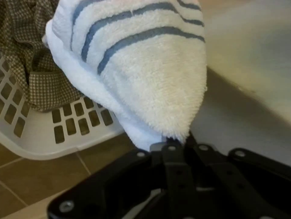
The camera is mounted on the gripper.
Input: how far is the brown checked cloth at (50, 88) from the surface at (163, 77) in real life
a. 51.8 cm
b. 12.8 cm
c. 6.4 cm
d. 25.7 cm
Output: a.
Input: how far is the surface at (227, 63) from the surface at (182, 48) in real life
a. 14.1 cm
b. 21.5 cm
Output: b.
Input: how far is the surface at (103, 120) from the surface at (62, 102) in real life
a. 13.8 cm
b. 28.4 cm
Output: a.
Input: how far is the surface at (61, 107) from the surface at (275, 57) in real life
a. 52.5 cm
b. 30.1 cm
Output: a.
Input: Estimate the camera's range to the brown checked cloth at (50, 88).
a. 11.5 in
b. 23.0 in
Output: b.
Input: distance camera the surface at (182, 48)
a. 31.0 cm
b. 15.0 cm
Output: b.
